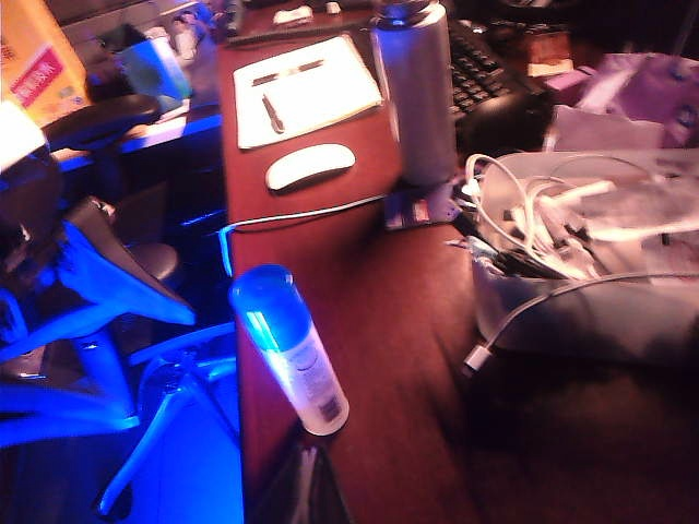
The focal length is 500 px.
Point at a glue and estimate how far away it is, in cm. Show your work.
Location: (291, 349)
Edge pixels: (265, 364), (319, 337)
Size in pixels = √((319 − 265)² + (364 − 337)²) = 60 px
Real size ≈ 3.8 cm
Distance = focal length × real size / size in pixels = 500 × 3.8 / 60 = 31.7 cm
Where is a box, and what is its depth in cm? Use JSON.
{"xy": [578, 272], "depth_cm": 34.6}
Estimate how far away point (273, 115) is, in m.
0.766
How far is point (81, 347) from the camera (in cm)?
69.6
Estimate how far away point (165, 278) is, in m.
0.668
